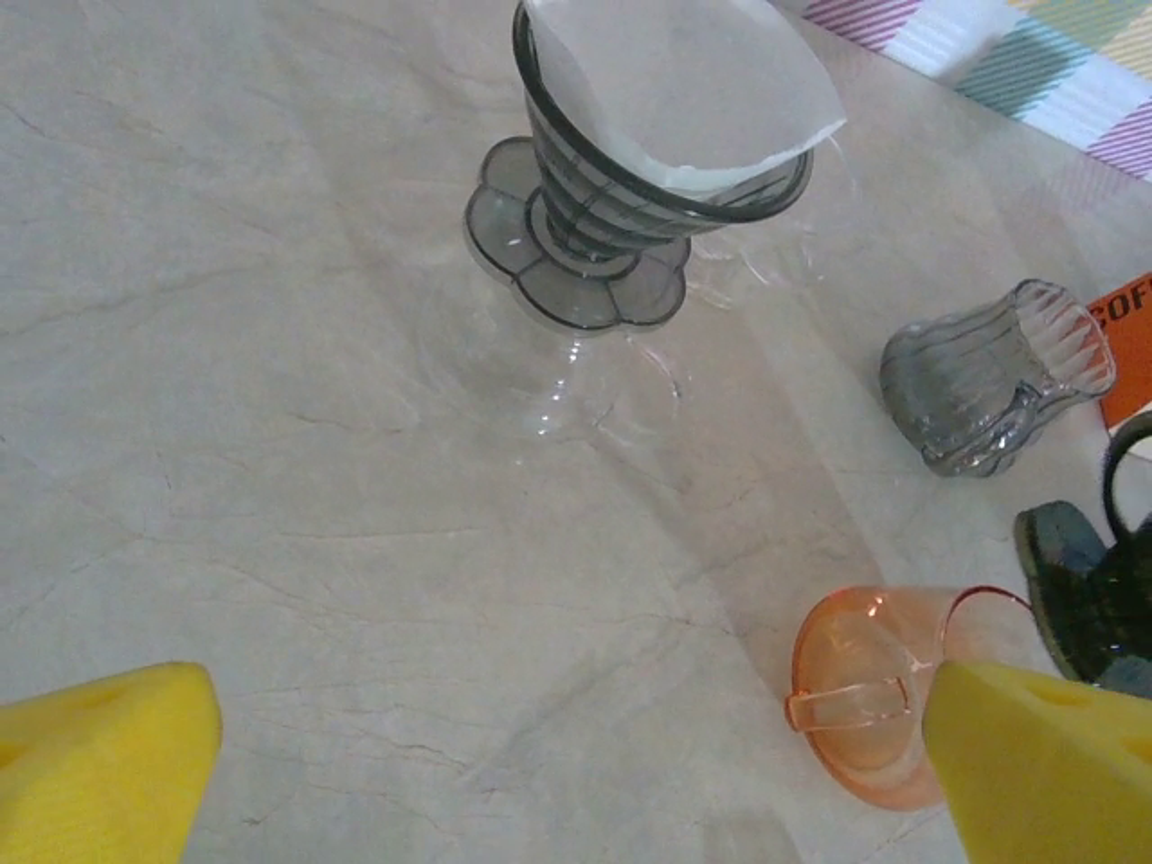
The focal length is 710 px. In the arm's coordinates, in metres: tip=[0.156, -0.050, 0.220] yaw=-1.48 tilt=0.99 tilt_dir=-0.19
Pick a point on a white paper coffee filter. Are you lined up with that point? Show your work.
White paper coffee filter: at (675, 81)
Spot straight below the gripper: (356, 765)
Error right in the image ≈ 0.041 m
Error up in the image ≈ 0.169 m
Image right, in the arm's axes = (cos(yaw), sin(yaw)) = (cos(-1.48), sin(-1.48)) = (0.091, -0.996)
Image up, in the arm's axes = (-sin(yaw), cos(yaw)) = (0.996, 0.091)
Move = error right × image right + error up × image up = 0.041 × (0.091, -0.996) + 0.169 × (0.996, 0.091) = (0.172, -0.025) m
New position = tip + move = (0.156, -0.050) + (0.172, -0.025) = (0.328, -0.075) m
Distance to move = √(0.172² + (-0.025)²) = 0.174 m
Lined up (within 0.02 m)? 0.174 ≥ 0.02, so no
